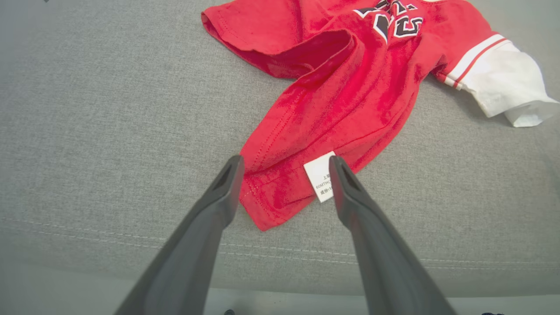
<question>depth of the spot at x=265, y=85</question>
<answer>Approximately 0.197m.</answer>
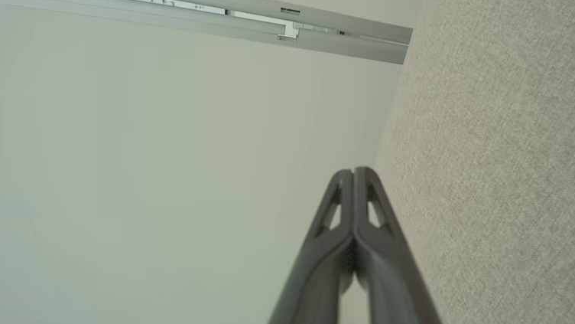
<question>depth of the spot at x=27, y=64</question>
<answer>Approximately 0.699m.</answer>
